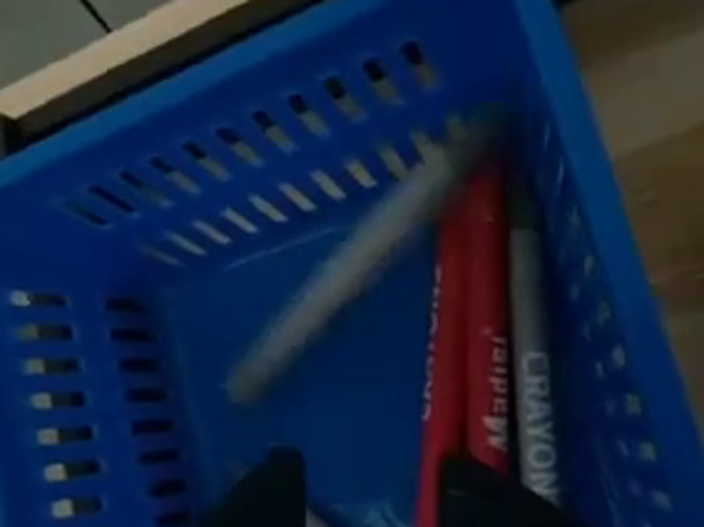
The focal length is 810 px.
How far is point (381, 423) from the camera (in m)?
0.169
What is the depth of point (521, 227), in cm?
15.2
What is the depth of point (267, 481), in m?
0.094
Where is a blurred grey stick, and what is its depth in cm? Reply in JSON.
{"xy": [356, 277], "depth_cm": 16.3}
